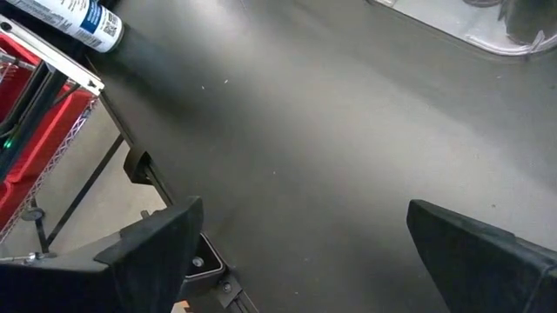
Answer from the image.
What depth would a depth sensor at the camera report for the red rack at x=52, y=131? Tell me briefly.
Depth: 54.9 in.
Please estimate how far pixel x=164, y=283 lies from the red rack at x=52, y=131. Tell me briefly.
I'd say 67.9 in.
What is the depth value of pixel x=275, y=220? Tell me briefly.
I'd say 8.9 in.
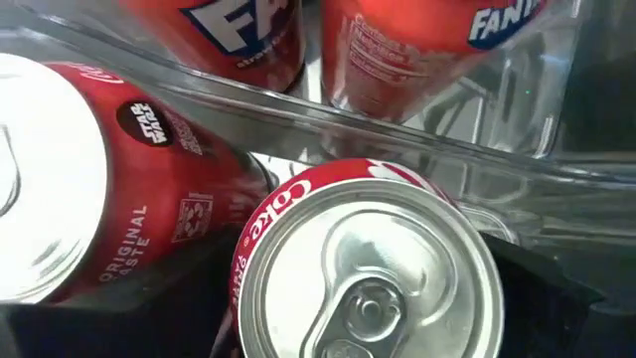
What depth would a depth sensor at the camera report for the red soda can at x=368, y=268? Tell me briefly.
Depth: 2.7 in.
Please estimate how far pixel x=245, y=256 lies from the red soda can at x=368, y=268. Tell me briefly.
I'd say 1.1 in.
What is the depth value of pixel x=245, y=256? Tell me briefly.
I'd say 2.9 in.
